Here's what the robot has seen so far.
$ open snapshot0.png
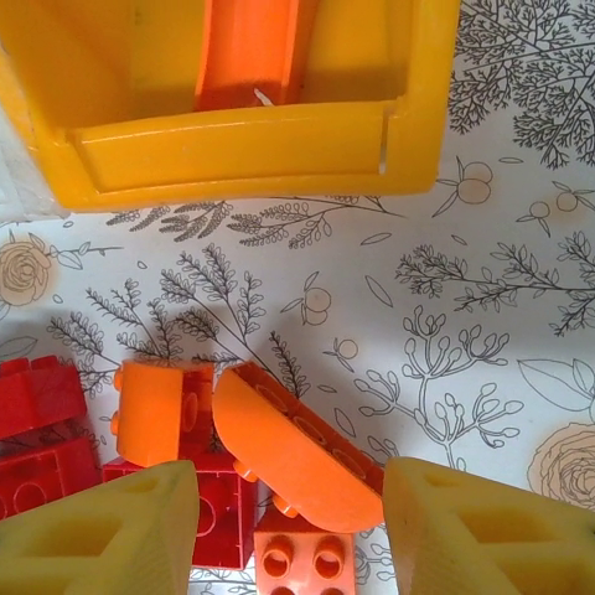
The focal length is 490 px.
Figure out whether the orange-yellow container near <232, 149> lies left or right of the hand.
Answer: Left
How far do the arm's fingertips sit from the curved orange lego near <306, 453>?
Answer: 4.8 centimetres
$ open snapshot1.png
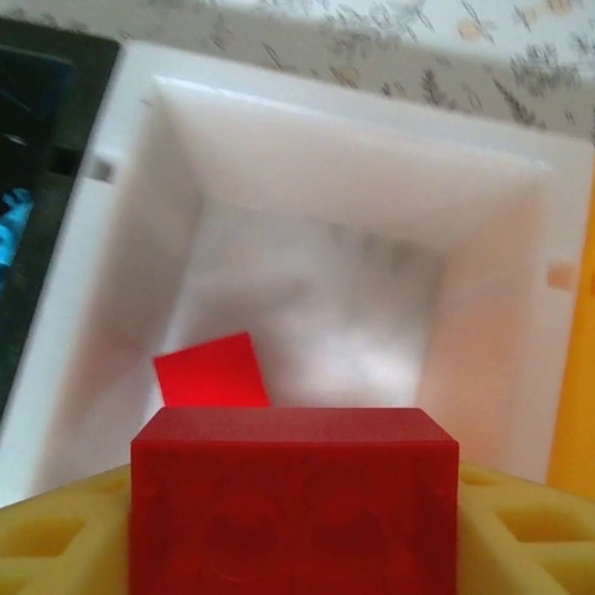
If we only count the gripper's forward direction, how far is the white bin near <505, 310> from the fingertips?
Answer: 4.6 centimetres
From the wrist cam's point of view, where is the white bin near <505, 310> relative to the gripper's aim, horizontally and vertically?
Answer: 5.9 centimetres right, 1.3 centimetres up
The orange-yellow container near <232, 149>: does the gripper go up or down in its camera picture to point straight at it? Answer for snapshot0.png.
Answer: Up
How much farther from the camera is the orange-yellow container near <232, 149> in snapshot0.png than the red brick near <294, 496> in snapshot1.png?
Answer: 7.5 centimetres
